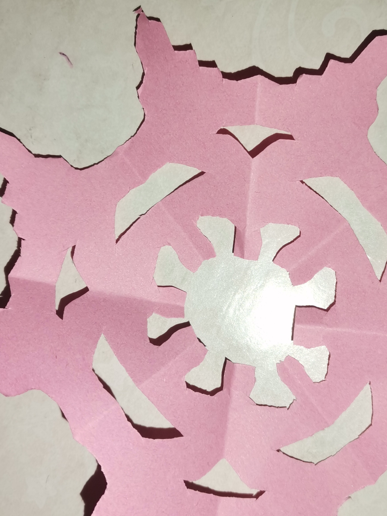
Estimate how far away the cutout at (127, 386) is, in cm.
23.0
